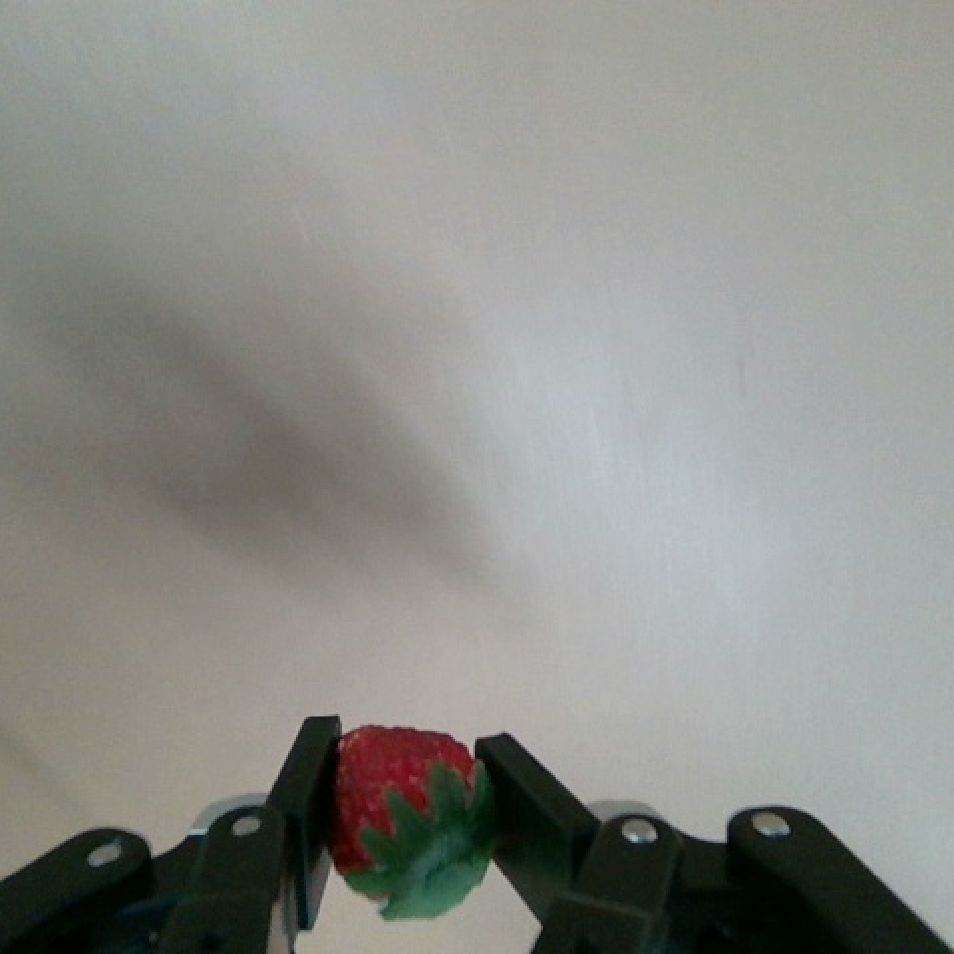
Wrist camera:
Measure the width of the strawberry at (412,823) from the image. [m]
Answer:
0.028 m
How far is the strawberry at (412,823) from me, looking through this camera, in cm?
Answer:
12.9 cm
